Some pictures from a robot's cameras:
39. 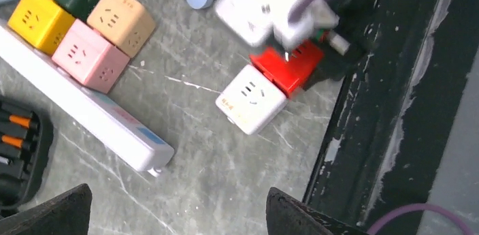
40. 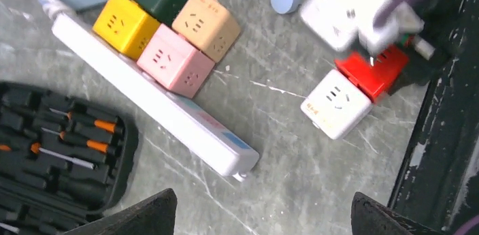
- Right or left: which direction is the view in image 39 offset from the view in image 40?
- right
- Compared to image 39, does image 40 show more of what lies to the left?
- yes
